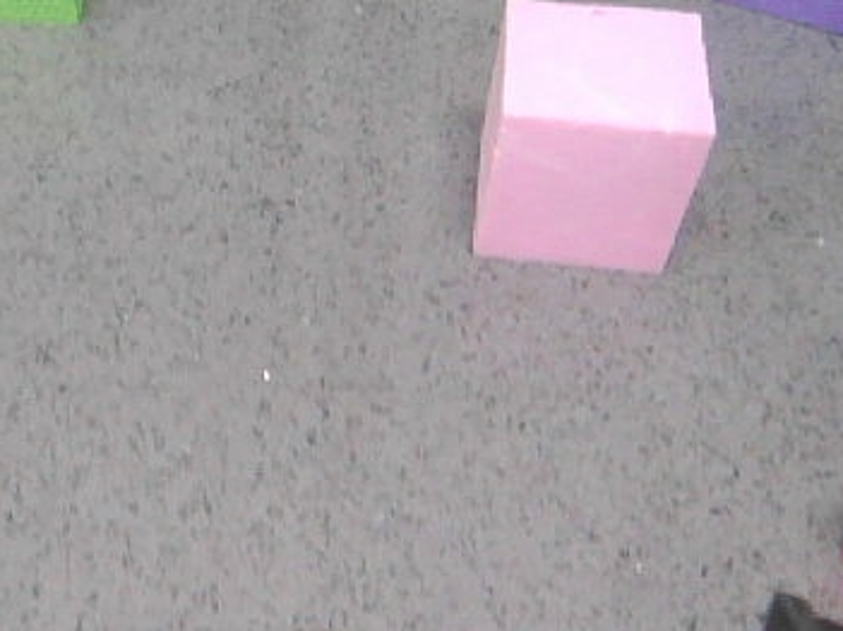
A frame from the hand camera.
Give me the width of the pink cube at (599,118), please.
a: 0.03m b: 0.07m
b

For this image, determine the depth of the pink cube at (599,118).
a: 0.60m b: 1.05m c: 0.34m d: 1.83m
c

